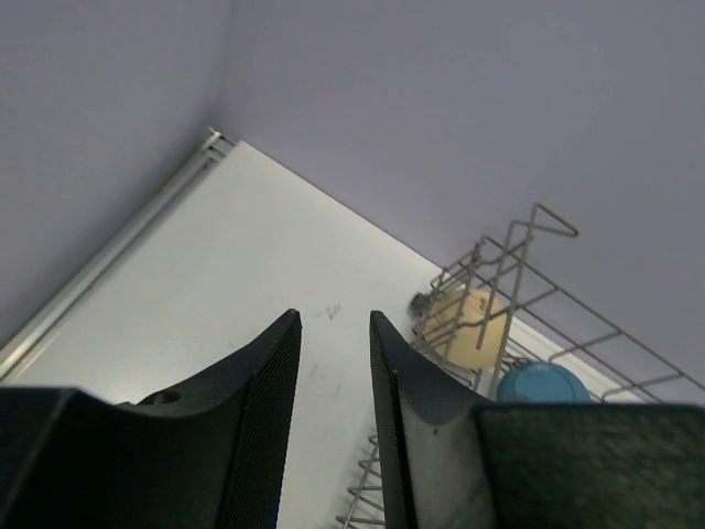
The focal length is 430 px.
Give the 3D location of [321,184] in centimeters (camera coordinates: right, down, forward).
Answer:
(-4.6, -12.7, 66.5)

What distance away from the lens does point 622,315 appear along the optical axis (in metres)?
0.607

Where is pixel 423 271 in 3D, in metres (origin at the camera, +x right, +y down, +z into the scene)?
(0.115, 0.007, 0.684)

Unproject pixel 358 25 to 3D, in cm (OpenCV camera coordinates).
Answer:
(0.8, -26.7, 47.4)

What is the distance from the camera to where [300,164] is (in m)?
0.652

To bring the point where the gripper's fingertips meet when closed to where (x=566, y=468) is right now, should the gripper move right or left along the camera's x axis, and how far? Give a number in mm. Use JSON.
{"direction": "right", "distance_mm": 22}

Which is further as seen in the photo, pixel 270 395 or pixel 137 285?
pixel 137 285

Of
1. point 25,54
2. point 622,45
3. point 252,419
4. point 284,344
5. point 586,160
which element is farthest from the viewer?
point 586,160

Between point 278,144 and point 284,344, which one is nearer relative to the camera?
point 284,344

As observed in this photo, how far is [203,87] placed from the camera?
0.569 metres

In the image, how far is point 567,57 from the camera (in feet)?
1.380

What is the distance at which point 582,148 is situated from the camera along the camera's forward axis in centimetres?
47.6

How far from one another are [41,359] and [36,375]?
0.016 m

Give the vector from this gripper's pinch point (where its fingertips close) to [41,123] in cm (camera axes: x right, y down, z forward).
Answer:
(-22.8, -12.6, 17.3)

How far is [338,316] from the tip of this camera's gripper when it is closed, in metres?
0.445

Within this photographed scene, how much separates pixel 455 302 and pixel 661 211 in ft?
0.847

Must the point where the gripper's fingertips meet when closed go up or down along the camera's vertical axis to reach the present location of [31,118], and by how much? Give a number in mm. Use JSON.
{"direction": "up", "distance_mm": 126}

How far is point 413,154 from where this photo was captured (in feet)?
1.844

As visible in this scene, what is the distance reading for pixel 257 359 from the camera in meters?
0.097

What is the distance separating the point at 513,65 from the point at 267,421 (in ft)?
1.531

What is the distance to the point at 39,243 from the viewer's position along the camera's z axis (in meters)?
0.406

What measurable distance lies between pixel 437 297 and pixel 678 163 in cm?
29.9

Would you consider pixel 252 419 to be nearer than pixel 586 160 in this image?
Yes

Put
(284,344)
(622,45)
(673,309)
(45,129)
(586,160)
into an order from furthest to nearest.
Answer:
(673,309) → (586,160) → (622,45) → (45,129) → (284,344)

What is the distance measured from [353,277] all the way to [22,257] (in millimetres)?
387

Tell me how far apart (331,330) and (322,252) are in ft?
0.382

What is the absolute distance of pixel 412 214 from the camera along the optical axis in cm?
63.4
